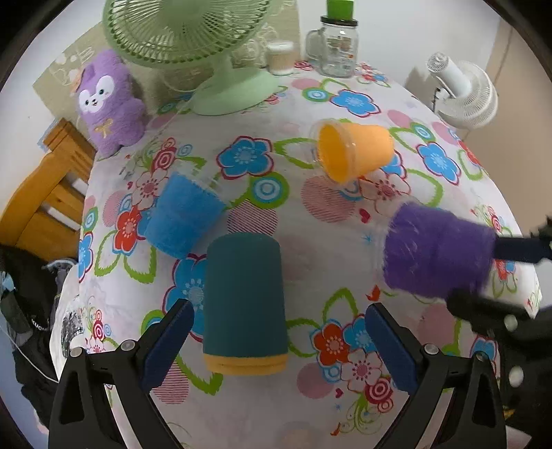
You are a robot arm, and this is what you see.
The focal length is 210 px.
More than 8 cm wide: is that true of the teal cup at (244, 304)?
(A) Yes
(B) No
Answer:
(B) No
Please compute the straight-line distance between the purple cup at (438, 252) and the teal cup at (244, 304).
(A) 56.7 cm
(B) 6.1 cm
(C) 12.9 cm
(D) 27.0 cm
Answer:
(C) 12.9 cm
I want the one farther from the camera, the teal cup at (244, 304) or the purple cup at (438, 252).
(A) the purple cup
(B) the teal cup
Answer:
(B) the teal cup
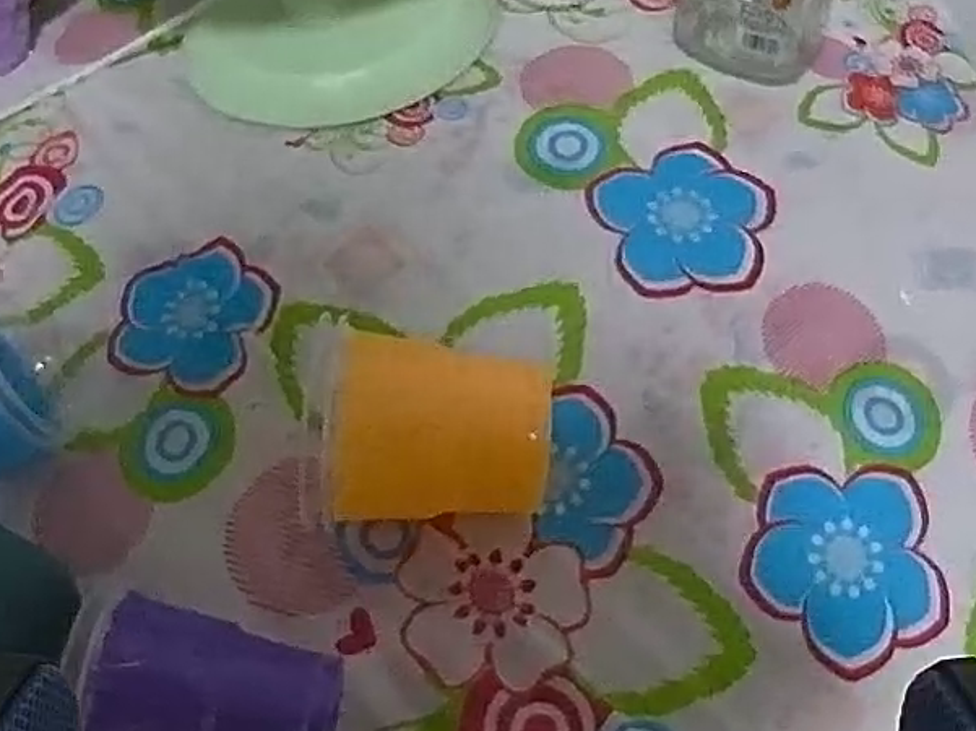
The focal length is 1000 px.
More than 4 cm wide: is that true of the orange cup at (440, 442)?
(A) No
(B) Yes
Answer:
(B) Yes
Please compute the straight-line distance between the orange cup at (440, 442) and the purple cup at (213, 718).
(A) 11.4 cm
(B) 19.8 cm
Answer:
(A) 11.4 cm
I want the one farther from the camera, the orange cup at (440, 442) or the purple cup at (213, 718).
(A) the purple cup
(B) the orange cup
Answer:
(B) the orange cup
